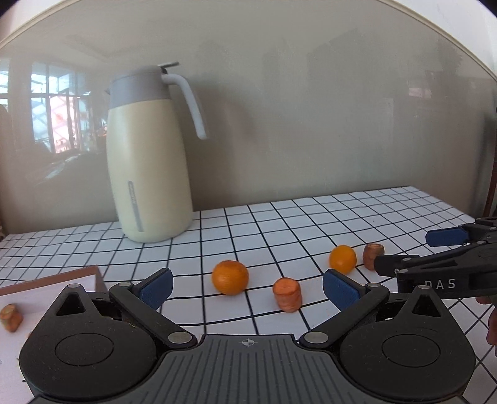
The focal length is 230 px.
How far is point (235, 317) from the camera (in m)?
0.212
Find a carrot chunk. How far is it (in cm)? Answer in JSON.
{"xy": [287, 294], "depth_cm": 20.7}
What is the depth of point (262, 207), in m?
0.452
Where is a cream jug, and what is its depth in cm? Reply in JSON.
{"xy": [148, 162], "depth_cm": 30.3}
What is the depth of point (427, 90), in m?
0.461
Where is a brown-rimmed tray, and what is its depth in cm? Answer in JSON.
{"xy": [56, 278], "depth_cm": 19.3}
